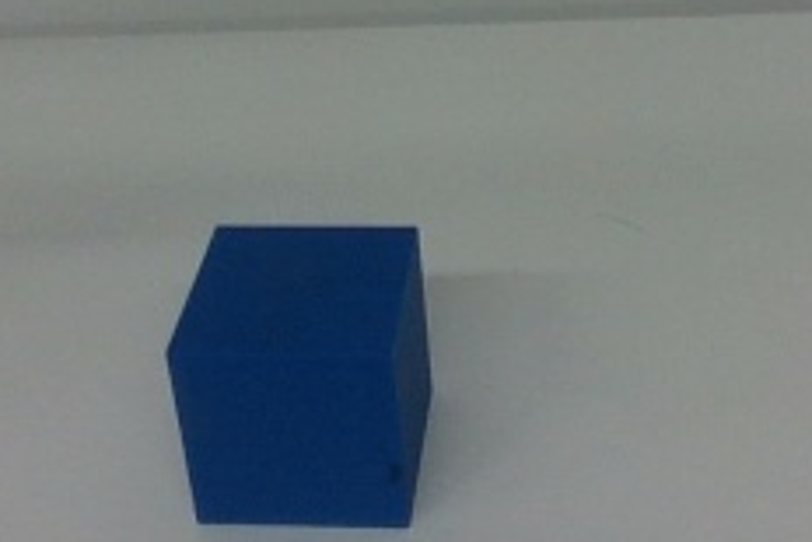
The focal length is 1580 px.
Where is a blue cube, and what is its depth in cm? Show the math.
Location: (302, 375)
Endpoints: (299, 229), (299, 526)
Size in pixels = 526 - 229 = 297 px
Real size: about 6.8 cm
Depth = focal length * real size / size in pixels = 1580 * 6.8 / 297 = 36.2 cm
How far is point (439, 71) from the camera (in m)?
0.563
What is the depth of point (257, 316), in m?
0.350
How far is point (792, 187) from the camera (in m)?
0.485
